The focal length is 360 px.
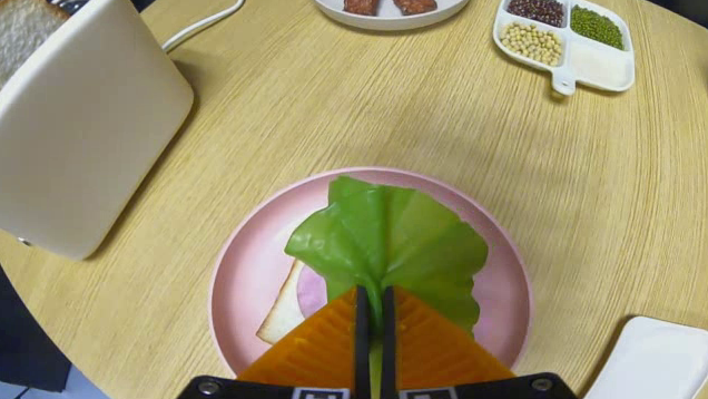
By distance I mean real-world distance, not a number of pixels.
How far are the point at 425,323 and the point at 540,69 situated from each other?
0.306 metres

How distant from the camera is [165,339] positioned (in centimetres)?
24.8

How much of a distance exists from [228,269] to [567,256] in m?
0.243

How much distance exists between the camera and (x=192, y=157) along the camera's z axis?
0.317 m

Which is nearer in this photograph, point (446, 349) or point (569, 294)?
point (446, 349)

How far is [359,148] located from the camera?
0.300m

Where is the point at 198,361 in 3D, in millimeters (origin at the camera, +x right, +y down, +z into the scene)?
(-120, 148, 239)

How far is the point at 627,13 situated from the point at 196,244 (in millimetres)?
582

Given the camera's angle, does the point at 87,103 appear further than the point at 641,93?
No

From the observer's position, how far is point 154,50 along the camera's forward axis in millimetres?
236

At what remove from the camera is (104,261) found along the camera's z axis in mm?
280

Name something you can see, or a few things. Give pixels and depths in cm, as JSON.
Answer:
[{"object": "worktop", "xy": [612, 175], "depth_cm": 25.1}, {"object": "leafy greens", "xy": [390, 244], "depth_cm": 15.2}, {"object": "pink plate", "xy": [245, 264], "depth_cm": 24.8}, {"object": "bread slice", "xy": [284, 309], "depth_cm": 22.7}, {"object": "toaster", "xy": [72, 119], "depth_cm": 19.5}]

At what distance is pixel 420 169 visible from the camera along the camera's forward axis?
11.17 inches

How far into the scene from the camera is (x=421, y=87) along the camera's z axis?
12.36 inches

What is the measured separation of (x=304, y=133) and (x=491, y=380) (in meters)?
0.273

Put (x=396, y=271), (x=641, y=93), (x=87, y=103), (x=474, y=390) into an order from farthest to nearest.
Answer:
(x=641, y=93) > (x=87, y=103) > (x=396, y=271) > (x=474, y=390)

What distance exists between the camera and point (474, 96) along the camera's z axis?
0.302 m

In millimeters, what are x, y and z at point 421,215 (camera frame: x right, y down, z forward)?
(29, 9, 158)
